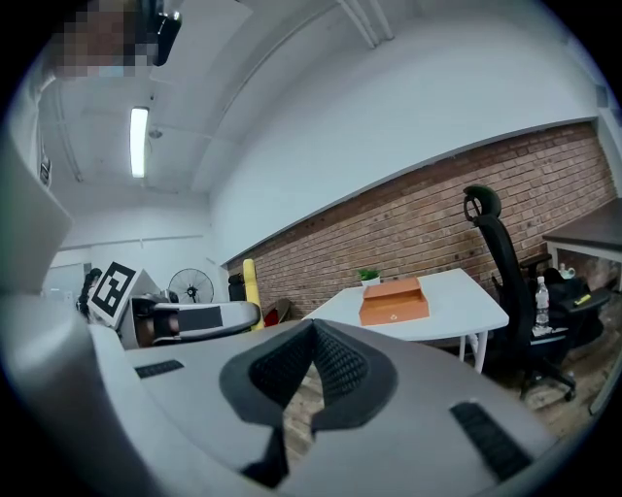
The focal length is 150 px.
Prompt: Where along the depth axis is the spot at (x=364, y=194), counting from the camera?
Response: Roughly 44 inches.

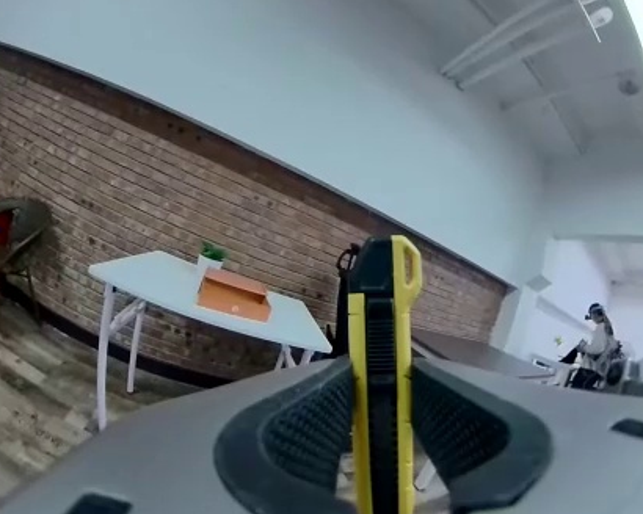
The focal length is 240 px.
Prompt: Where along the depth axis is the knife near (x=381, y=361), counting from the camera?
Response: Roughly 4 inches.

